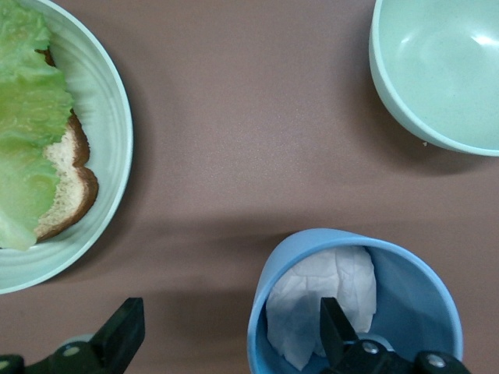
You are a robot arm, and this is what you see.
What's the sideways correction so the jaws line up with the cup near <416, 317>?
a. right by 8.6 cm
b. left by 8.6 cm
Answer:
a
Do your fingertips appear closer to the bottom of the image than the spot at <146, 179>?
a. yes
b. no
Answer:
a
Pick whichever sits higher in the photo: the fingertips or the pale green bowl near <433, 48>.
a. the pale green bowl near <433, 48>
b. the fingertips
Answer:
a
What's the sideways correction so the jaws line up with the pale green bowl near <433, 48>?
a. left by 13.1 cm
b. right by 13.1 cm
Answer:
b
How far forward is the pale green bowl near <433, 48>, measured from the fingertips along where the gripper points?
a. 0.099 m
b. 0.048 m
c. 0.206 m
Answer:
b
